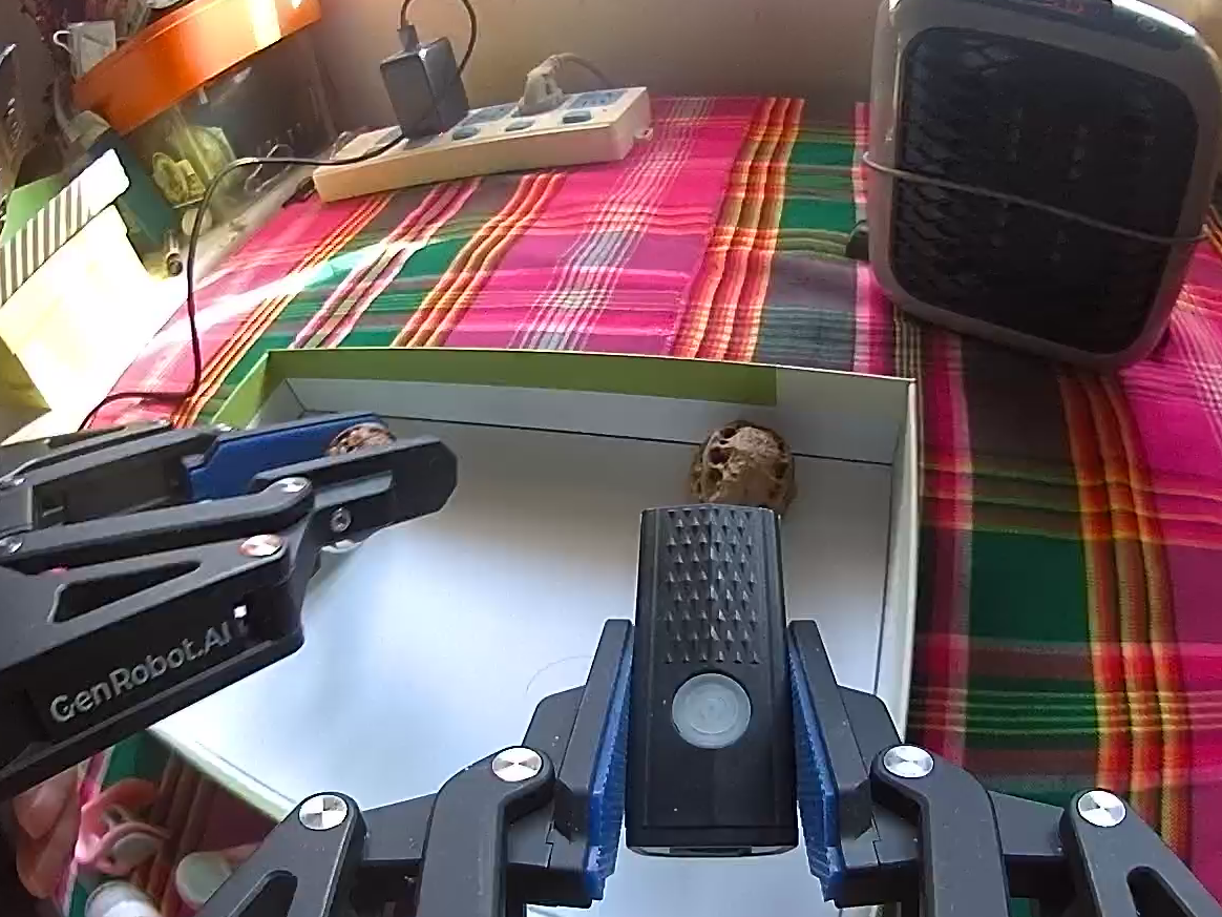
(1) will need to grip the round button at (710,704), how wide is it
Solution: The round button at (710,704): about 13 mm.
(2) Measure the plaid cloth at (1188,581) to the round button at (710,704), straight line.
Solution: Roughly 156 mm in a straight line.
(3) Compute the depth of the round button at (710,704) in camera coordinates.
Solution: Depth: 102 mm.
